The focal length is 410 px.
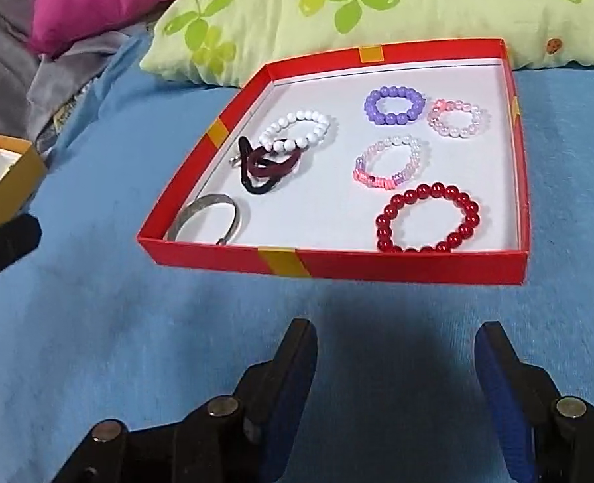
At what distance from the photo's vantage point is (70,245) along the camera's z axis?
0.378 meters

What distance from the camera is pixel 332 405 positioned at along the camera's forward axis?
0.193 metres

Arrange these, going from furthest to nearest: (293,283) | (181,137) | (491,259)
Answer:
(181,137) > (293,283) > (491,259)

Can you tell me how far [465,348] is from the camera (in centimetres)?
18.7

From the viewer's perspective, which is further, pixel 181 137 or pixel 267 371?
pixel 181 137

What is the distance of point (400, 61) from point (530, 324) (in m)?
0.308

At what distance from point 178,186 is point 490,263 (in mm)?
255

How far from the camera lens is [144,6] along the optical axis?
0.731 m

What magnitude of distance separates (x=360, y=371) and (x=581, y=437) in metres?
0.145

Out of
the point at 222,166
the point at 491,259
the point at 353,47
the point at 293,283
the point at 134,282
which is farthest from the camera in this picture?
the point at 353,47

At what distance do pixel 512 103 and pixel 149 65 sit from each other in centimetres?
47.5

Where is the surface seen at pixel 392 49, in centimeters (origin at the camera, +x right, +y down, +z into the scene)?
(9.1, -19.8, 37.7)

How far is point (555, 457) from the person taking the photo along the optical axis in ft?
0.202

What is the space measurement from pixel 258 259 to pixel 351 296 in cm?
6.1

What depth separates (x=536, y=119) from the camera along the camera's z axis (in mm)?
283

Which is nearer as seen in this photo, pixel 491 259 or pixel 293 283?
pixel 491 259

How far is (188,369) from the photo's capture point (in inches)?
9.30

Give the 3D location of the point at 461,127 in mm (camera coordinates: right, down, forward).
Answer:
(127, -91, 292)

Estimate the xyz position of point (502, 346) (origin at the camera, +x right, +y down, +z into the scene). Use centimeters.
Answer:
(5.4, 2.9, 9.7)

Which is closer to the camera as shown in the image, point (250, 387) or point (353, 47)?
point (250, 387)

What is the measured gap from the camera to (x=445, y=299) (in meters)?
0.208

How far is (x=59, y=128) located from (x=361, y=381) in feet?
2.291

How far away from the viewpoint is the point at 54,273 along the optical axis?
1.174ft
